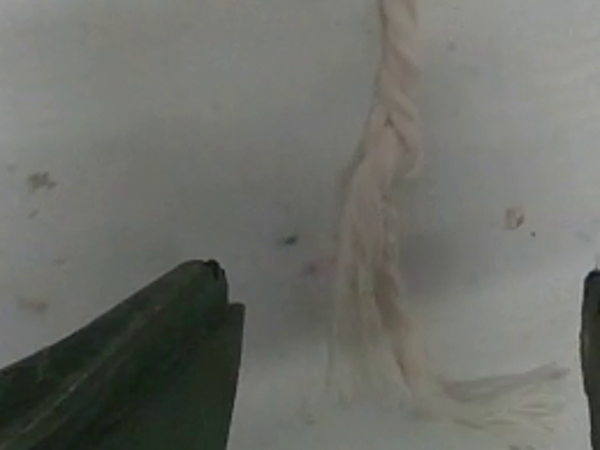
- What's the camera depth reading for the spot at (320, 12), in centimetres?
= 19.0
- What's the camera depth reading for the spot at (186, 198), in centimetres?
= 19.2
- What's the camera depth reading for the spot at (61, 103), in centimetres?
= 18.3
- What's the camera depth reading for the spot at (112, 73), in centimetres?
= 18.3
